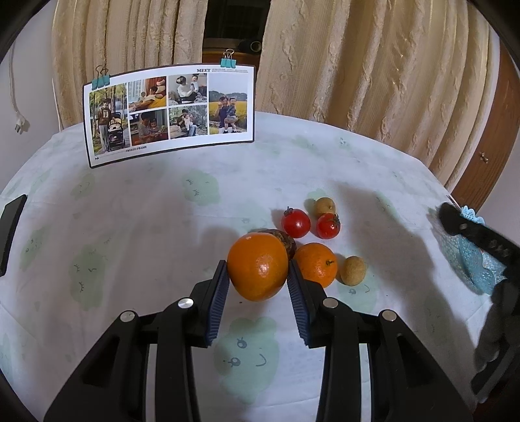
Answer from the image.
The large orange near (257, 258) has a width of 34 mm.
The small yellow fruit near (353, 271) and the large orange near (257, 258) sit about 105 mm from each other.
